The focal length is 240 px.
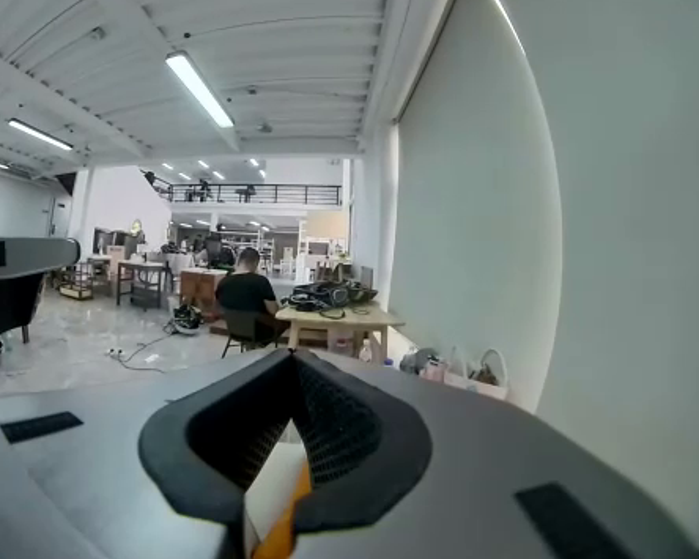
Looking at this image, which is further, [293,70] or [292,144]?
[292,144]

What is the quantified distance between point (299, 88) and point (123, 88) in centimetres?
204.3

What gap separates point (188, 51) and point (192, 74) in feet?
1.225

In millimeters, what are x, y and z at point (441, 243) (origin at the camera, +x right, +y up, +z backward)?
(572, 209, -1468)

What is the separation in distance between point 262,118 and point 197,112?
846 mm

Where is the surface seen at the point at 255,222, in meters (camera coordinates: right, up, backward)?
(-1.874, 1.124, -4.445)

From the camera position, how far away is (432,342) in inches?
62.21

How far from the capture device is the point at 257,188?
4104 mm

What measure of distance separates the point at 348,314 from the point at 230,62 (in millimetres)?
2391

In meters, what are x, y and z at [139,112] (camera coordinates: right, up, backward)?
(-2.601, 2.068, -1.782)

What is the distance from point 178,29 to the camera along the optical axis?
88.5 centimetres

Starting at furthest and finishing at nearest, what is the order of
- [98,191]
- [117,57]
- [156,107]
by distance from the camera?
[98,191]
[156,107]
[117,57]

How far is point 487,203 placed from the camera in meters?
1.006

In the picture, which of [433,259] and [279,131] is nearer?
[433,259]

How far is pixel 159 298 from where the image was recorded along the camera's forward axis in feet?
10.533

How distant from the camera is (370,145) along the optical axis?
2.643 metres

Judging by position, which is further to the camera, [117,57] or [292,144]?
[292,144]

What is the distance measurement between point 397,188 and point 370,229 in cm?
64.1

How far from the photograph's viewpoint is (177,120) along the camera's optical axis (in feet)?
7.081

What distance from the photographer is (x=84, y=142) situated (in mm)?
2032

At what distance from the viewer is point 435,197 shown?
1.512 m

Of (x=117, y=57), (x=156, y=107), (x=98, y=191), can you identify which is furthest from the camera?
(x=98, y=191)

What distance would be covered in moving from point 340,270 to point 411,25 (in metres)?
3.149
